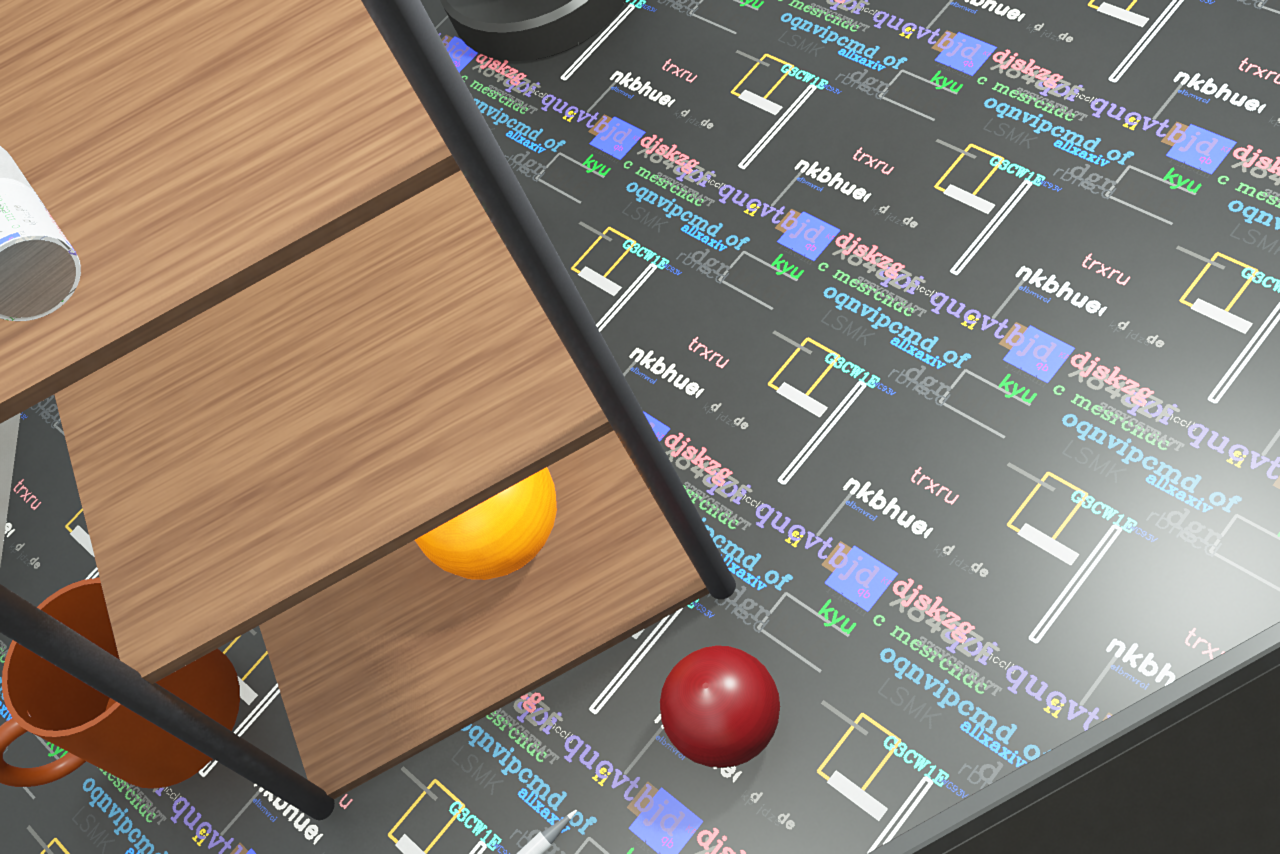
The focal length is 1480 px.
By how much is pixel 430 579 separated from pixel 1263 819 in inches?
17.40

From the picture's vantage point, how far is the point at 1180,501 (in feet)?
2.352

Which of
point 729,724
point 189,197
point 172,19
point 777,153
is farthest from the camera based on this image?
point 777,153

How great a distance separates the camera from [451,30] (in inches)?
40.52

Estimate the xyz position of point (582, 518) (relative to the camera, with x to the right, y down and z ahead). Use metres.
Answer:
(-0.031, 0.049, 0.796)

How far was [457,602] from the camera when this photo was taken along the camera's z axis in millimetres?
791

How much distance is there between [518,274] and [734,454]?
18.9 centimetres

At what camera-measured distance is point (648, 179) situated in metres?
0.912

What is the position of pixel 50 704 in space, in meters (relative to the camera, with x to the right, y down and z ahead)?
(-0.309, 0.145, 0.777)

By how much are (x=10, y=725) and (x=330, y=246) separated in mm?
293

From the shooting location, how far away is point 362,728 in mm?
769

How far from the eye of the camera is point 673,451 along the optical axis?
31.89 inches

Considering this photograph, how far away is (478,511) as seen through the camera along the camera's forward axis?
0.736m

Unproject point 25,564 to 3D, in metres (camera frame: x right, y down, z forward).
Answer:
(-0.372, 0.083, 0.897)

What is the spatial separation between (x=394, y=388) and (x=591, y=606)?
0.180 meters

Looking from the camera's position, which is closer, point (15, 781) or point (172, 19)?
point (172, 19)

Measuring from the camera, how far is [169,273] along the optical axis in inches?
18.85

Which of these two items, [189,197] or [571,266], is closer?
[189,197]

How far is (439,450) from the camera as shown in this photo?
2.064 feet

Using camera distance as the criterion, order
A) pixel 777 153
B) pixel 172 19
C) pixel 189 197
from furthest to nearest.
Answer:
1. pixel 777 153
2. pixel 172 19
3. pixel 189 197

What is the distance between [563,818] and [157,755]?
217mm

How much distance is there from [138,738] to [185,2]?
380mm

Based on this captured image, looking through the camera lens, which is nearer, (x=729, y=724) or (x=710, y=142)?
(x=729, y=724)
